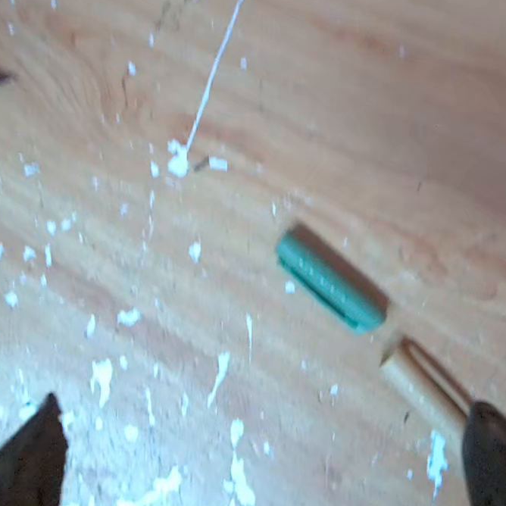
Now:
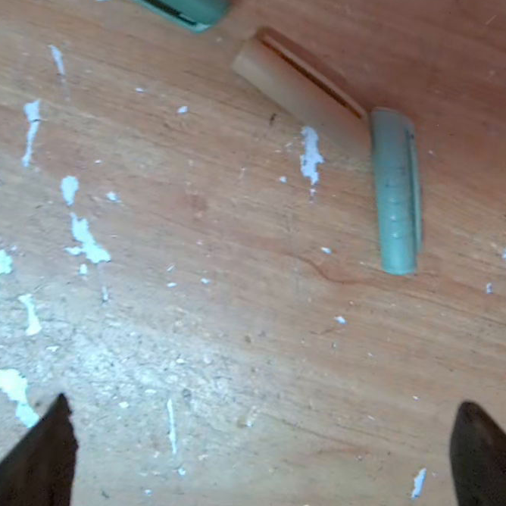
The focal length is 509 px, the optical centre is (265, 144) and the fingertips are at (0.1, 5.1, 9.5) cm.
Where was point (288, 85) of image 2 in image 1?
[424, 394]
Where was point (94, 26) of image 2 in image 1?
[280, 309]
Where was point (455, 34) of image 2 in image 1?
out of view
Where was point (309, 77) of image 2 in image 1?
[442, 392]
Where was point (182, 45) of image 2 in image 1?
[342, 337]
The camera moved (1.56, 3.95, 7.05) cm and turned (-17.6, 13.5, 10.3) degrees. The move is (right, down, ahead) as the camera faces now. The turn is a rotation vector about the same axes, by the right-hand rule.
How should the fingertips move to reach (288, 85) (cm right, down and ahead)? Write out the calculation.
In image 1: (424, 394)
Lens distortion: small, but non-square pixels can throw off triangulation
Depth by eye ≈ 18.6 cm
Right of the camera ≈ 0.8 cm
Down from the camera ≈ -2.0 cm
Offset = (right, down, depth) - fingertips = (0.8, -2.0, 18.6) - (0.1, 5.1, 9.5) = (0.7, -7.1, 9.1) cm
Would closing now pinch that exact spot? no
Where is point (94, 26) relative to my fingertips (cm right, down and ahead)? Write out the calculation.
In image 1: (280, 309)
Lens distortion: small, but non-square pixels can throw off triangulation
Depth by eye ≈ 18.5 cm
Right of the camera ≈ -6.2 cm
Down from the camera ≈ -4.0 cm
Offset = (right, down, depth) - fingertips = (-6.2, -4.0, 18.5) - (0.1, 5.1, 9.5) = (-6.3, -9.1, 9.0) cm
Would closing now pinch that exact spot? no
